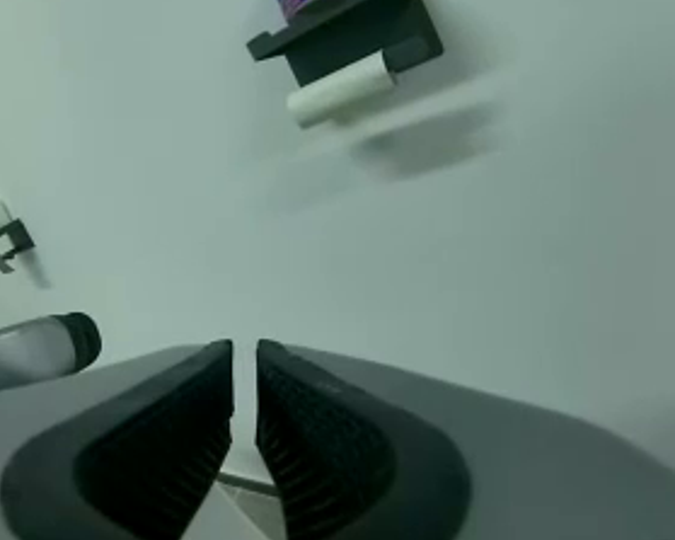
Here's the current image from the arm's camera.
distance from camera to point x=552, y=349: 533 millimeters.
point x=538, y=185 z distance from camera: 406 millimeters.
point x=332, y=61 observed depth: 377 millimeters.
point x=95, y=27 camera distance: 418 millimeters.
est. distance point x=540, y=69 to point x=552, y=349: 384 millimeters.
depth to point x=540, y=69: 333 millimeters.
